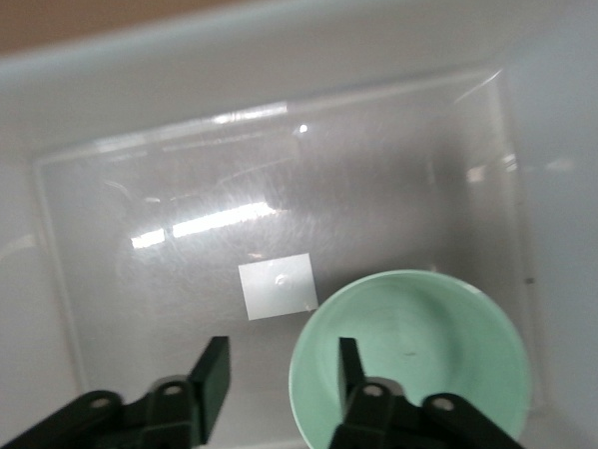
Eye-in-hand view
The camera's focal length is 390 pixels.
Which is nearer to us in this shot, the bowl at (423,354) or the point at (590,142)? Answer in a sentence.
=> Between the bowl at (423,354) and the point at (590,142), the one closer to the camera is the point at (590,142).
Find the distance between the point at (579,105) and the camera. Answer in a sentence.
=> The point at (579,105) has a depth from the camera of 17.0 cm.
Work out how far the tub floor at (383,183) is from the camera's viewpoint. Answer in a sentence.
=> From the lens, the tub floor at (383,183) is about 23.3 cm away.
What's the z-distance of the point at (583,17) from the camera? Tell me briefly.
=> The depth of the point at (583,17) is 15.7 cm.
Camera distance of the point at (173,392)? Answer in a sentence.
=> The distance between the lens and the point at (173,392) is 11.5 cm.
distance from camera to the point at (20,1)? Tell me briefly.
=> The point at (20,1) is at a depth of 24.1 cm.
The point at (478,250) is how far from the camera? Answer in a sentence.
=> The camera is separated from the point at (478,250) by 23.2 cm.
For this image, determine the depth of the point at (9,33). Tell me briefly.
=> The point at (9,33) is at a depth of 24.3 cm.
